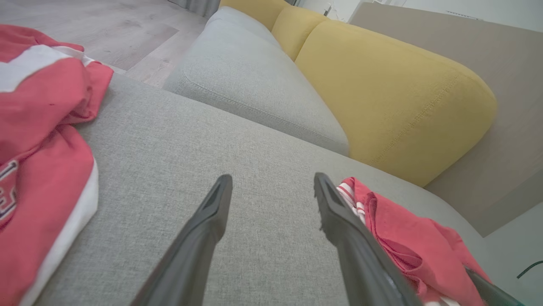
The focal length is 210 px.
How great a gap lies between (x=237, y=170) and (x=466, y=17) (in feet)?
3.73

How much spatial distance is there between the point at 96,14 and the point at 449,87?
200.2 cm

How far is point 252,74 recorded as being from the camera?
1.953 feet

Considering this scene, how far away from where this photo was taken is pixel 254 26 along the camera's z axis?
5.489 feet

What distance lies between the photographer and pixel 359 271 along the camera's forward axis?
61 mm

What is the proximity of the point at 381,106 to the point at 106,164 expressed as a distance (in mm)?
711

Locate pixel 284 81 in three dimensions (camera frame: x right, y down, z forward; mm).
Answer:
(42, -267, 683)

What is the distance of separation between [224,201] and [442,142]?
2.399 feet

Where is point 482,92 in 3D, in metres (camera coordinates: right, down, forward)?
(0.565, -0.189, 0.528)

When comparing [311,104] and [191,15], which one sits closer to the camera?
[311,104]

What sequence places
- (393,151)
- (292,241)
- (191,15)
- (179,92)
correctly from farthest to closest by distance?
(191,15) → (393,151) → (179,92) → (292,241)

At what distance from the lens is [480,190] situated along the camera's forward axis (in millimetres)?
609

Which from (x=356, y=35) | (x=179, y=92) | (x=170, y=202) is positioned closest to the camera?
(x=170, y=202)

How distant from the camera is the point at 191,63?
52.1cm

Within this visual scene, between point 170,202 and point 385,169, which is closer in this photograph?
point 170,202

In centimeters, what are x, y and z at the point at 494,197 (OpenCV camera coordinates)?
(65.5, 10.4, 57.7)

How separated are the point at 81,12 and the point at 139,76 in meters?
0.82

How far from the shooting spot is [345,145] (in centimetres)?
65.2

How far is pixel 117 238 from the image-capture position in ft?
0.43

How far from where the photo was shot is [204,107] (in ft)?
1.09

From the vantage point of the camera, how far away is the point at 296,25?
159.3cm

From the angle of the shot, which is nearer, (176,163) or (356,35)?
(176,163)

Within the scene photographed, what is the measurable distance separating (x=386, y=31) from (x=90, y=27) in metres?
1.73
